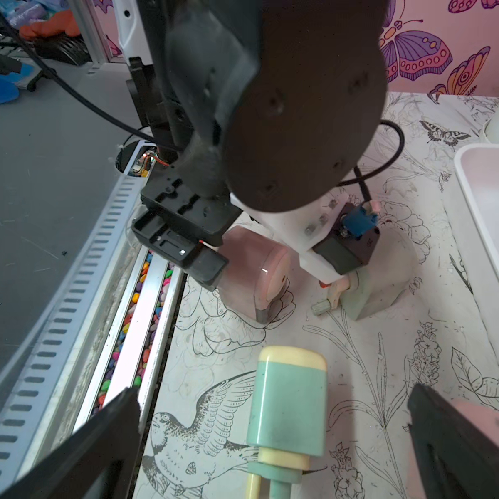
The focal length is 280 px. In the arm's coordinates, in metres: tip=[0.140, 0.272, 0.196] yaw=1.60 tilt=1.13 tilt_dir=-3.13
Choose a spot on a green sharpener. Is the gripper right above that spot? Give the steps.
Green sharpener: pixel (289, 406)
Where the gripper would land: (267, 441)
Error right in the image: about 0.015 m
Error up in the image: about 0.019 m
Image right, in the arm's axes = (cos(yaw), sin(yaw)) = (cos(1.60), sin(1.60)) = (-0.029, 1.000)
Image up, in the arm's axes = (-sin(yaw), cos(yaw)) = (-1.000, -0.029)
Move = error right * image right + error up * image up = 0.015 * (-0.029, 1.000) + 0.019 * (-1.000, -0.029) = (-0.019, 0.014) m
New position = tip + move = (0.140, 0.272) + (-0.019, 0.014) = (0.121, 0.286) m
Distance to move = sqrt((-0.019)^2 + 0.014^2) = 0.024 m
Lined up (within 0.02 m)? 0.024 >= 0.02, so no
